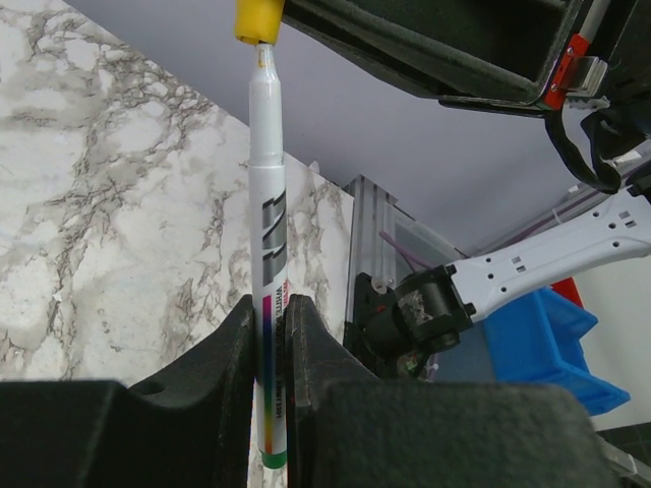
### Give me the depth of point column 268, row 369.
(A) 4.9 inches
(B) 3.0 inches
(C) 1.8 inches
(A)

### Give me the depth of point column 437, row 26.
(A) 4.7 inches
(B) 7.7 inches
(A)

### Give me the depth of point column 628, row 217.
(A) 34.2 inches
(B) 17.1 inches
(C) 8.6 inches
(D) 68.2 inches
(B)

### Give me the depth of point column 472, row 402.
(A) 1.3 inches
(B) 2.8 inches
(A)

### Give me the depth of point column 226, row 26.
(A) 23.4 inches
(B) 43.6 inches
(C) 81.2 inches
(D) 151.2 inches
(A)

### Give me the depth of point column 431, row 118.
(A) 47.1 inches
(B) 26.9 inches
(B)

